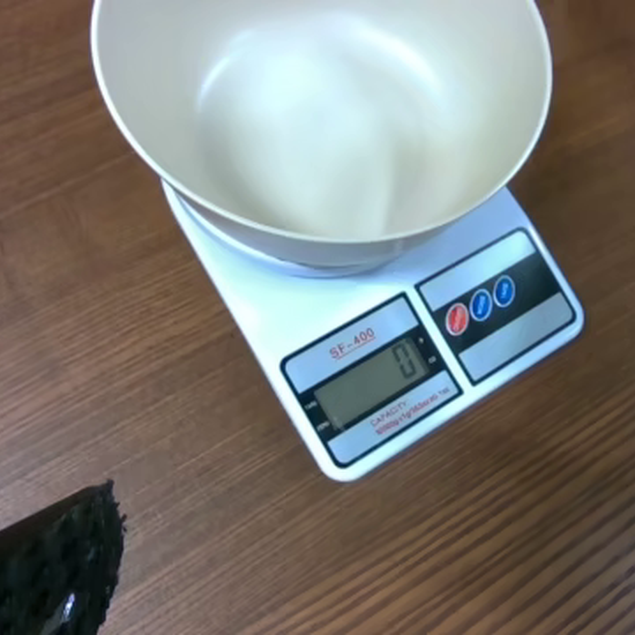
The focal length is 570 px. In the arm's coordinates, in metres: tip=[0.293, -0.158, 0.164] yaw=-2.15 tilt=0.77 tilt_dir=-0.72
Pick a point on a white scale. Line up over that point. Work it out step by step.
White scale: at (392, 343)
Spot straight below the gripper: (344, 506)
Offset right in the picture ≈ 0.019 m
Offset up in the picture ≈ 0.072 m
Picture right, in the arm's axes = (cos(yaw), sin(yaw)) = (cos(-2.15), sin(-2.15)) = (-0.547, -0.837)
Picture up, in the arm's axes = (-sin(yaw), cos(yaw)) = (0.837, -0.547)
Move = offset right * picture right + offset up * picture up = 0.019 * (-0.547, -0.837) + 0.072 * (0.837, -0.547) = (0.050, -0.055) m
New position = tip + move = (0.293, -0.158) + (0.050, -0.055) = (0.343, -0.213) m
Length of the move = sqrt(0.050^2 + (-0.055)^2) = 0.074 m
Lined up to begin with (within 0.02 m)? 0.074 >= 0.02, so no
